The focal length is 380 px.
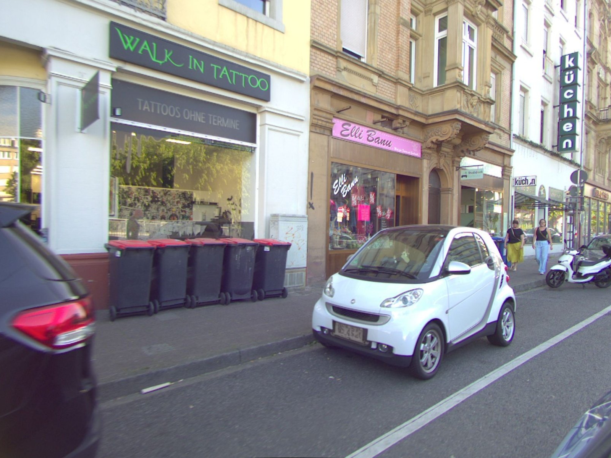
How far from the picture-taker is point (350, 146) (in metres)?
9.18

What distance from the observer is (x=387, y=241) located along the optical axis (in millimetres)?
4904

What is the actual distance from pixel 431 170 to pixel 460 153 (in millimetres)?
1912

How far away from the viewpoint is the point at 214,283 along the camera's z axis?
613 cm

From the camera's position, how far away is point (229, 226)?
393 inches

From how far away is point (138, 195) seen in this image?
910 cm

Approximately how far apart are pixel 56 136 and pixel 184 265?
2.50 m

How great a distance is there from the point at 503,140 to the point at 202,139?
13.2m

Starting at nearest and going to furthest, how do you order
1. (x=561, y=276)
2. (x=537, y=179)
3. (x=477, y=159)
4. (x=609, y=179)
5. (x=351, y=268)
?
(x=351, y=268)
(x=561, y=276)
(x=477, y=159)
(x=537, y=179)
(x=609, y=179)

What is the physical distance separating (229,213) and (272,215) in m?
2.79

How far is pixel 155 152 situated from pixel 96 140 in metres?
6.10

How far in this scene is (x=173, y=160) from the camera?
38.1 ft

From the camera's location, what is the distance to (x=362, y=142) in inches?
375

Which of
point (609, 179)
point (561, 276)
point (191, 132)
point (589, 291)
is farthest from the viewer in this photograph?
point (609, 179)

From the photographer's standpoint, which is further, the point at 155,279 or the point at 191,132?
the point at 191,132

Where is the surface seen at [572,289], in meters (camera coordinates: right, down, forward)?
(6.86, 1.51, 10.01)

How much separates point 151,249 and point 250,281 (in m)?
1.81

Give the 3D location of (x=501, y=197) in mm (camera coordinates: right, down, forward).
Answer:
(8043, -1224, 15821)

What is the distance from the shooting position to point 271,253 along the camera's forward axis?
6764 mm

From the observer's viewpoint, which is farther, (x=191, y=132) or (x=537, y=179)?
(x=537, y=179)

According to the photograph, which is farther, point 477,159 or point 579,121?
point 579,121

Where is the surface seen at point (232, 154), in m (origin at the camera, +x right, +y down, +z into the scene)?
(-1.96, -1.91, 9.99)

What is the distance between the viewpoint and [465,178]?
13.2 metres
